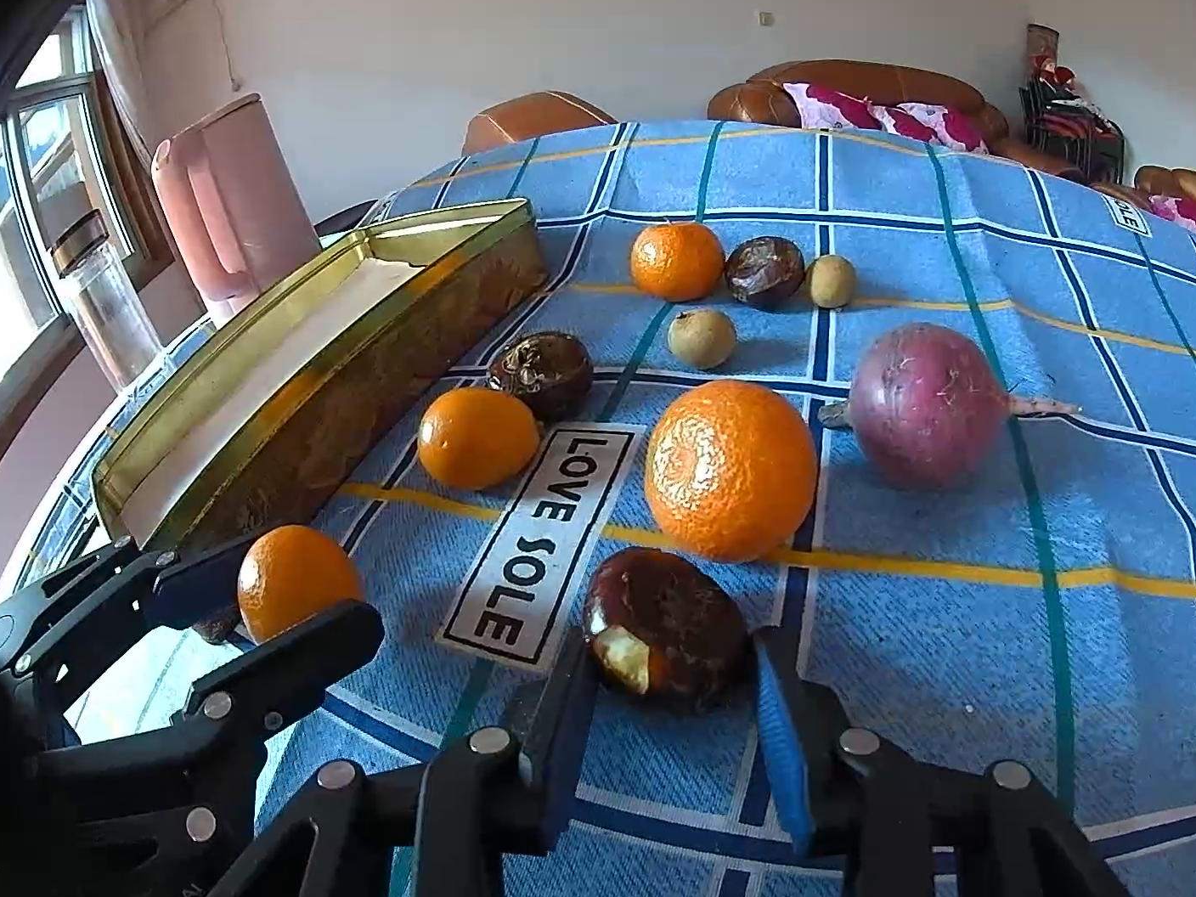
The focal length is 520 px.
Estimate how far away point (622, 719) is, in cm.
12.0
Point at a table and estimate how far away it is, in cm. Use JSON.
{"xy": [1087, 516], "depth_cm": 13.3}
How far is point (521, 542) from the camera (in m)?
0.159
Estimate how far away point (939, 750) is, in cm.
10.3
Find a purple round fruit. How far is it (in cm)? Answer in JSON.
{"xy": [931, 406], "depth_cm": 12.7}
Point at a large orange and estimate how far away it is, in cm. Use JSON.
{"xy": [731, 470], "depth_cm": 12.4}
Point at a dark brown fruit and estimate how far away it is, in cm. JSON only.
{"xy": [667, 631], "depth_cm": 10.6}
